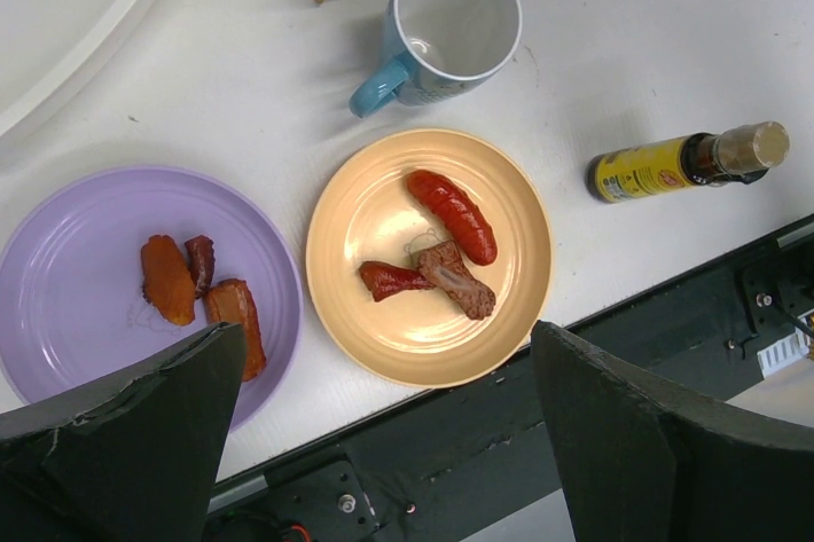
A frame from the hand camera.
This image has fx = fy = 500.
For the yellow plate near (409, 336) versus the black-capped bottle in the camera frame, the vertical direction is down.
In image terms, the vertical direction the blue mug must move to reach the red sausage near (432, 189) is down.
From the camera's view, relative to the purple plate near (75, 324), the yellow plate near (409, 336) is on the right.
